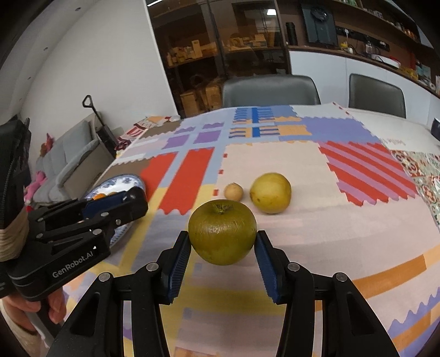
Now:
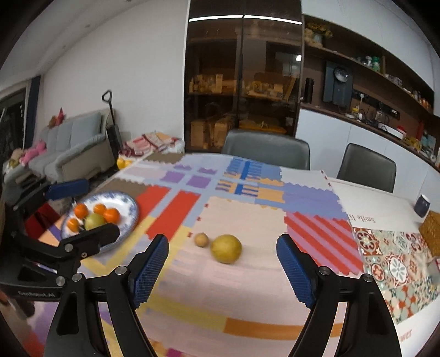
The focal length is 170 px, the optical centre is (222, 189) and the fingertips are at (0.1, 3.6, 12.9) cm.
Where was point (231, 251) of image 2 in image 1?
[281, 192]
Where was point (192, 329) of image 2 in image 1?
[257, 324]
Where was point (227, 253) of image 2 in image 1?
[278, 196]
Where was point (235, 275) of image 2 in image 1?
[292, 227]
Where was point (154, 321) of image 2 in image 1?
[201, 326]
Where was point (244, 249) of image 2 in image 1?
[290, 190]
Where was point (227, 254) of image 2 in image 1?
[277, 197]
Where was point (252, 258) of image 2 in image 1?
[303, 199]
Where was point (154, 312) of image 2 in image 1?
[197, 312]
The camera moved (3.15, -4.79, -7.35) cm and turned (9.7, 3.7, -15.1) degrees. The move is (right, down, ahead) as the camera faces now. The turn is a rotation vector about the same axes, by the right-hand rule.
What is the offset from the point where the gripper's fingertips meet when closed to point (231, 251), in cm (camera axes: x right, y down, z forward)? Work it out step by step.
Match in image 1: (281, 192)
Lens distortion: small
With the camera's turn undone = (281, 192) rotated by (-9.7, -3.7, 15.1) degrees = (264, 235)
Parallax in x = 264 - 231 = 33 px
Pixels from centre = 264 - 222 = 42 px
Depth = (focal length * move right - pixels from centre * move ahead) / parallax = (170 * 3.15 - 42 * (-7.35)) / 33 = (535.5 - (-308.7)) / 33 = 844.2 / 33 = 25.6 cm
Right of the camera ~ 1.3 cm
Down from the camera ~ 9.8 cm
Offset = (right, down, depth) - fingertips = (1.3, 9.8, 25.6) - (0.1, 3.6, 12.9) = (1.2, 6.2, 12.7) cm
Between the fingers? no
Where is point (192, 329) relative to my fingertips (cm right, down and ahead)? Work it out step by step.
Match in image 1: (257, 324)
Lens distortion: too large to triangulate
Estimated depth ~ 16.7 cm
Right of the camera ~ -4.0 cm
Down from the camera ~ 18.9 cm
Offset = (right, down, depth) - fingertips = (-4.0, 18.9, 16.7) - (0.1, 3.6, 12.9) = (-4.1, 15.3, 3.8) cm
Between the fingers? no
